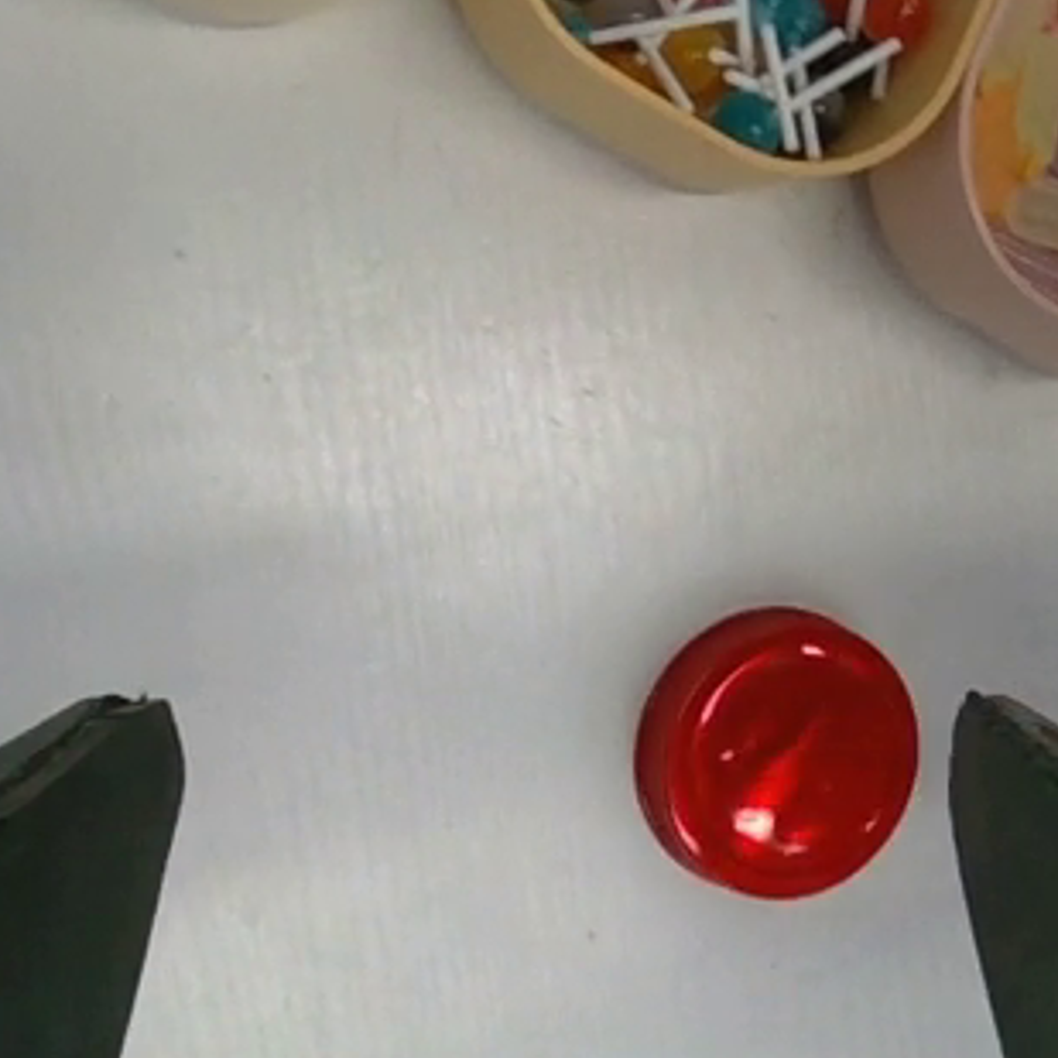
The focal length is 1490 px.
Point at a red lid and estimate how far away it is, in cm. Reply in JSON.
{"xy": [778, 717], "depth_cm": 32.1}
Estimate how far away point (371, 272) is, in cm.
29.6
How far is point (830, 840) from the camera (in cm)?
32.8
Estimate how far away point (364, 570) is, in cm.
30.1
